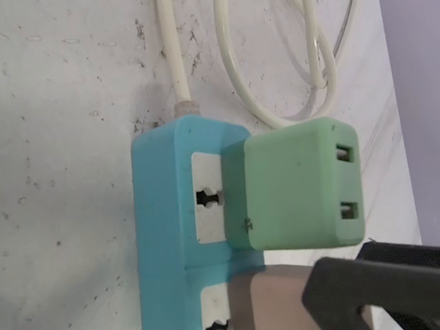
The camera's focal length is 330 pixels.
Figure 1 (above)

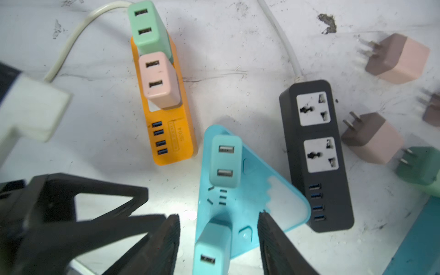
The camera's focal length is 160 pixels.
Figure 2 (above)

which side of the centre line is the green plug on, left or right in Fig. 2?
Left.
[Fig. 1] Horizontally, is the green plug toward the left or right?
Right.
